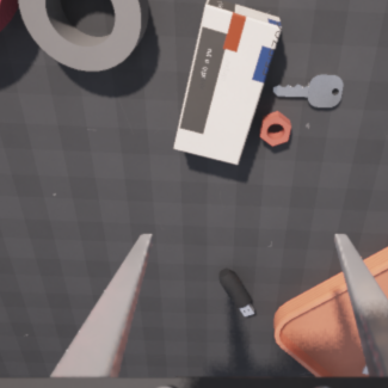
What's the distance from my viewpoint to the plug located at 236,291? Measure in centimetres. ~31.0 centimetres
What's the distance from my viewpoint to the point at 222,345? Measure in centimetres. ~36.5 centimetres
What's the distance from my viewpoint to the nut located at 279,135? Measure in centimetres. ~24.7 centimetres
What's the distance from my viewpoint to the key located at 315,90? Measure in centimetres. ~23.0 centimetres
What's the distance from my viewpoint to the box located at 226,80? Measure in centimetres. ~21.3 centimetres
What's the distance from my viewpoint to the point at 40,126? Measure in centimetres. ~26.5 centimetres
